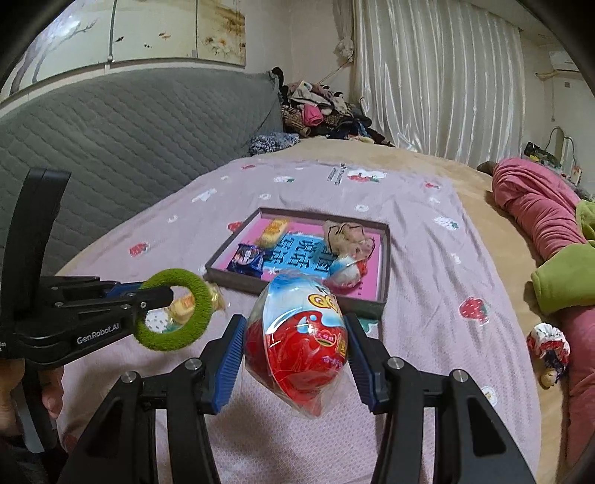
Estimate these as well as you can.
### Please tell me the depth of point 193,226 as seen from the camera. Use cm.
I'd estimate 53.3 centimeters.

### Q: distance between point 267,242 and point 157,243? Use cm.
It comes to 27.6 centimeters.

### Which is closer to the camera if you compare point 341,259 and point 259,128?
Should be point 341,259.

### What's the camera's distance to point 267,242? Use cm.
Looks like 44.1 centimeters.

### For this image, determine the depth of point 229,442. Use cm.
Approximately 17.0 centimeters.

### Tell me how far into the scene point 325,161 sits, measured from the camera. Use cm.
I'd estimate 90.6 centimeters.

